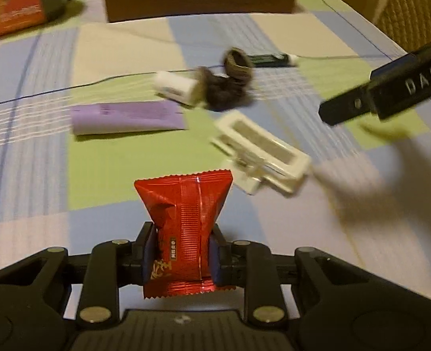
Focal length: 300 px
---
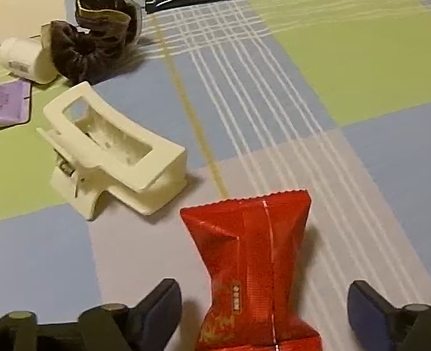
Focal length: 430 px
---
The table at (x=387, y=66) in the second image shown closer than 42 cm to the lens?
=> yes
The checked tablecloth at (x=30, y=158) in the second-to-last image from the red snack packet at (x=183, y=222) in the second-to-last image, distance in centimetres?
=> 19.7 cm
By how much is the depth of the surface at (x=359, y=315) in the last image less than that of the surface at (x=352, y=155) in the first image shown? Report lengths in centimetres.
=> 16.1 cm
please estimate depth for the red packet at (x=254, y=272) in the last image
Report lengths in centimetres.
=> 15.2 cm
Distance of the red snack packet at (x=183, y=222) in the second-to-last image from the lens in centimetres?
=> 13.9 cm
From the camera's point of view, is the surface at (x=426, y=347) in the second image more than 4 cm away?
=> yes
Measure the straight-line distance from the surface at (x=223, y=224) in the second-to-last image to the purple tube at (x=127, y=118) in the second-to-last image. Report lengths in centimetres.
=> 13.0 cm
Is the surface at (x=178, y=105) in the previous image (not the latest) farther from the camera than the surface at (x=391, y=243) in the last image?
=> yes
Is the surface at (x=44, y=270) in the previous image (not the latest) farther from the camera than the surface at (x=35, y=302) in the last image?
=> no
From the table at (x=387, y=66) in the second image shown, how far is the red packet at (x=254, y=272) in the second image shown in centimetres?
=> 18.9 cm
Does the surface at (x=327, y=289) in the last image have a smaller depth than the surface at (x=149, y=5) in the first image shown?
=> yes
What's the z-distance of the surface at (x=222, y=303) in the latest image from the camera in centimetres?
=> 15.6 cm
